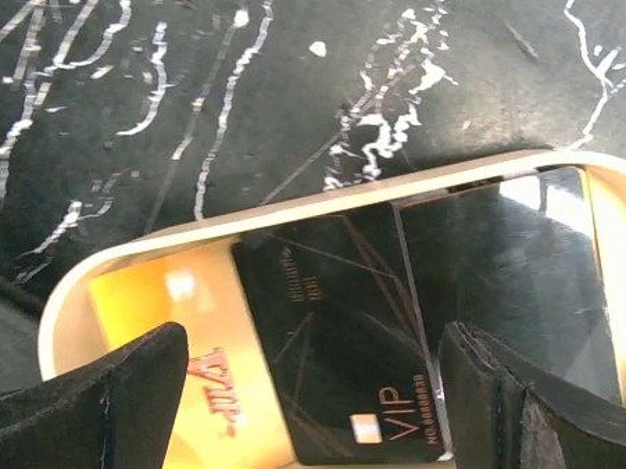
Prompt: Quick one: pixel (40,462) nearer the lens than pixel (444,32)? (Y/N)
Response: Y

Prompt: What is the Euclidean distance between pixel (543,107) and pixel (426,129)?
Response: 1.4 inches

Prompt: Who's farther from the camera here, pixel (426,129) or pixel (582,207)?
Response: pixel (426,129)

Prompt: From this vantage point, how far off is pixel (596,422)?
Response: 2.9 inches

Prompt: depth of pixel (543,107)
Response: 6.7 inches

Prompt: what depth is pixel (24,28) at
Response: 7.6 inches

